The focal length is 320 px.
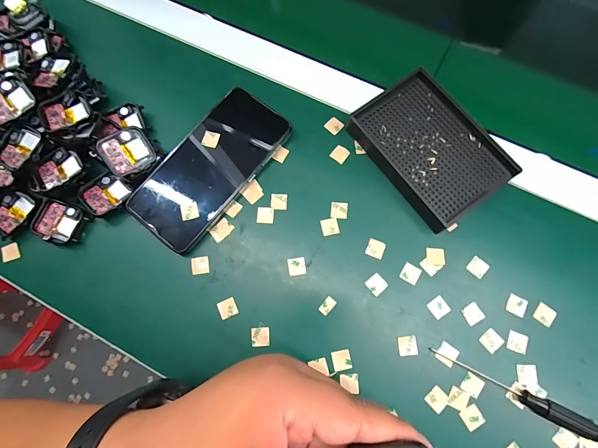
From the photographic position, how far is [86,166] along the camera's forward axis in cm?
29.2

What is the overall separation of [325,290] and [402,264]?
0.073 meters

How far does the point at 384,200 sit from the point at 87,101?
0.967ft

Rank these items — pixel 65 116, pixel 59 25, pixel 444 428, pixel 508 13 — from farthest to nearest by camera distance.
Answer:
pixel 508 13 > pixel 59 25 > pixel 65 116 > pixel 444 428

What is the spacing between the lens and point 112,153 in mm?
287

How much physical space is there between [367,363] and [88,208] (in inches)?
11.28

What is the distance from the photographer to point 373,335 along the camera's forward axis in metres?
0.273

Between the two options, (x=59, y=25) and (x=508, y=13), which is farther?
(x=508, y=13)

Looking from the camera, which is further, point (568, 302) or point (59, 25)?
point (59, 25)

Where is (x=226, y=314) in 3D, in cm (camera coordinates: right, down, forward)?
(-6.4, 8.0, 28.0)

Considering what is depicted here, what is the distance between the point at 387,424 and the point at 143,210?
26.0 cm

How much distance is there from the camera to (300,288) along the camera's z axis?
0.930ft

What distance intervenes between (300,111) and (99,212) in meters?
0.215

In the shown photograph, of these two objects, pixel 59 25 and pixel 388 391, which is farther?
pixel 59 25

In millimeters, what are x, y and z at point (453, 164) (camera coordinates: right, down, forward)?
(144, -55, 294)

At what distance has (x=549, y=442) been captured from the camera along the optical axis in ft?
0.817

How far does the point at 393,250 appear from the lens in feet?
0.949

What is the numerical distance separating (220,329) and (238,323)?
0.053 feet

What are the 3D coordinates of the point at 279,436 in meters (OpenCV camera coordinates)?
(-0.009, 0.093, 0.139)

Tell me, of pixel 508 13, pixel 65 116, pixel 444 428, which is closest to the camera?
pixel 444 428

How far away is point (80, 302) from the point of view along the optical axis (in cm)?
29.3

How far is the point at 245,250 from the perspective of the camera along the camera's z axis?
0.969 feet

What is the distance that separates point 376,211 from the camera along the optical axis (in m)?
0.299
